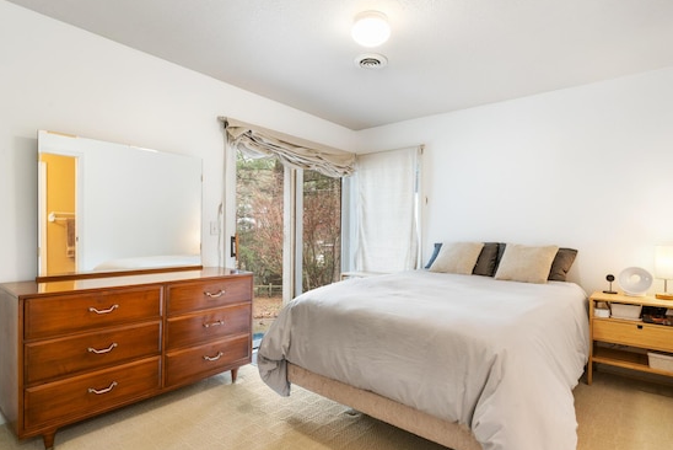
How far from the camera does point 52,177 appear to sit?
2341 millimetres

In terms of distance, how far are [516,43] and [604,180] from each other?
144 centimetres

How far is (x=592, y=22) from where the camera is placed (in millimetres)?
2126

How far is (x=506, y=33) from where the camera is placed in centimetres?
229

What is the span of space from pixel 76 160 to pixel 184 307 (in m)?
1.16

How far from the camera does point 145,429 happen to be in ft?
6.87

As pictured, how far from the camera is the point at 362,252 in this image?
4.50 m

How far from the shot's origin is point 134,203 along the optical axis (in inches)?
108

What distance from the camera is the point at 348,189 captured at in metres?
4.77

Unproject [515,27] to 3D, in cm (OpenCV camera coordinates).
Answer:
(111, -122, 221)

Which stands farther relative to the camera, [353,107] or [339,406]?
[353,107]

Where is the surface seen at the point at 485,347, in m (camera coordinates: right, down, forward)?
(0.62, 0.51, 1.47)

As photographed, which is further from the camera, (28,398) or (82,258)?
(82,258)

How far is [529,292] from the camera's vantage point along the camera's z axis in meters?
2.39

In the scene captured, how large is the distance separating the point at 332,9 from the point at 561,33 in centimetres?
146

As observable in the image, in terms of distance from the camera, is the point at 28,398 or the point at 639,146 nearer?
the point at 28,398

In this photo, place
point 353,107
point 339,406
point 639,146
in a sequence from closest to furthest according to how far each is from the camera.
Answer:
point 339,406 → point 639,146 → point 353,107

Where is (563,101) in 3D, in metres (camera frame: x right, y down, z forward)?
(2.03, -1.10, 3.16)

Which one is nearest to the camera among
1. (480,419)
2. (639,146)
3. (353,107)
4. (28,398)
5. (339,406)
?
(480,419)

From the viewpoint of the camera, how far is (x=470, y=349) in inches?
58.6

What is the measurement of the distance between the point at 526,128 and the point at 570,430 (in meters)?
2.74

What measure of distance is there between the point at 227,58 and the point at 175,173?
3.18ft

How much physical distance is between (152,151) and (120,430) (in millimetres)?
1849
